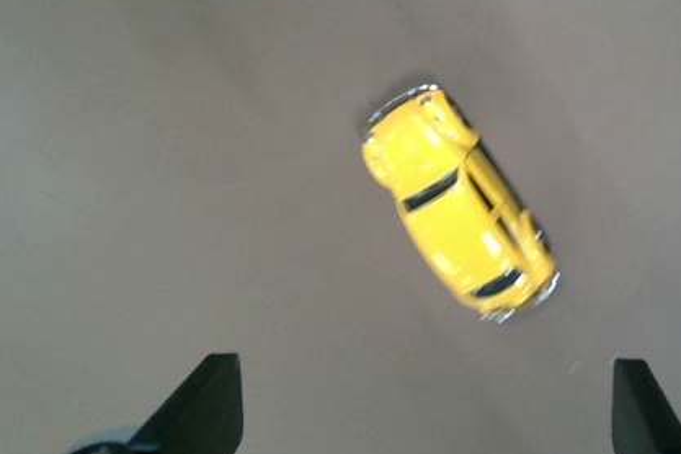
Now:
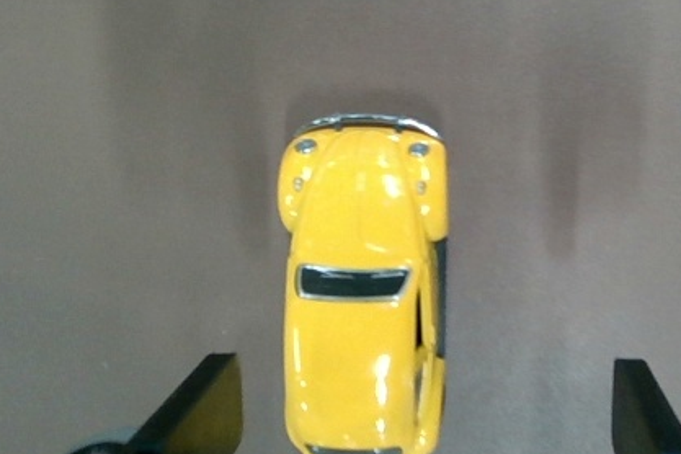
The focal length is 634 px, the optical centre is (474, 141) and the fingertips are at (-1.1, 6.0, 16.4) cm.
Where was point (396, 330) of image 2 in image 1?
[472, 204]
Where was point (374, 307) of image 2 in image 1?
[449, 197]
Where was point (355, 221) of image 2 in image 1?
[415, 159]
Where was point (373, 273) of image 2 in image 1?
[439, 181]
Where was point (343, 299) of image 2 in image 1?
[431, 202]
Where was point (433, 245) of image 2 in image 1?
[472, 149]
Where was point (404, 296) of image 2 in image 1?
[461, 182]
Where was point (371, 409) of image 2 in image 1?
[493, 258]
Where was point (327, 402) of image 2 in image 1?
[465, 264]
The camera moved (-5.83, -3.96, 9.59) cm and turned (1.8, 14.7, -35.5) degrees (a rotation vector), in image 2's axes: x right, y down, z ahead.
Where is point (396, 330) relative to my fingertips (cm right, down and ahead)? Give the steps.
Same point in image 1: (472, 204)
Lens distortion: small
Without the rotation = (472, 204) rotated by (-1.8, -14.7, 35.5) degrees = (271, 162)
Parallax in y = 162 − 330 = -168 px
Pixels from centre = 162 − 141 = 21 px
Depth = (focal length × move down − pixels from centre × move ahead) ÷ parallax = (634 × (-3.96) − 21 × 9.59) ÷ (-168) = (-2510.64 − 201.39) ÷ (-168) = -2712.03 ÷ (-168) = 16.1 cm
Right of the camera = (x − centre x) × depth ÷ focal length = (396 − 474) × 16.1 ÷ 634 = -2.0 cm
Down from the camera = (y − centre y) × depth ÷ focal length = (330 − 141) × 16.1 ÷ 634 = 4.8 cm
Offset = (right, down, depth) − fingertips = (-2.0, 4.8, 16.1) − (-1.1, 6.0, 16.4) = (-0.9, -1.2, -0.3) cm
Is that point where the fingertips would close? maybe
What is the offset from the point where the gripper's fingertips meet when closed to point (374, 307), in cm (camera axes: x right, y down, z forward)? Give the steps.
Same point in image 1: (449, 197)
Lens distortion: small
Without the rotation = (449, 197) rotated by (-1.8, -14.7, 35.5) degrees = (255, 142)
Parallax in y = 142 − 307 = -165 px
Pixels from centre = 142 − 141 = 1 px
Depth = (focal length × move down − pixels from centre × move ahead) ÷ parallax = (634 × (-3.96) − 1 × 9.59) ÷ (-165) = (-2510.64 − 9.59) ÷ (-165) = -2520.23 ÷ (-165) = 15.3 cm
Right of the camera = (x − centre x) × depth ÷ focal length = (374 − 474) × 15.3 ÷ 634 = -2.4 cm
Down from the camera = (y − centre y) × depth ÷ focal length = (307 − 141) × 15.3 ÷ 634 = 4.0 cm
Offset = (right, down, depth) − fingertips = (-2.4, 4.0, 15.3) − (-1.1, 6.0, 16.4) = (-1.3, -2.0, -1.1) cm
Is that point where the fingertips would close? no
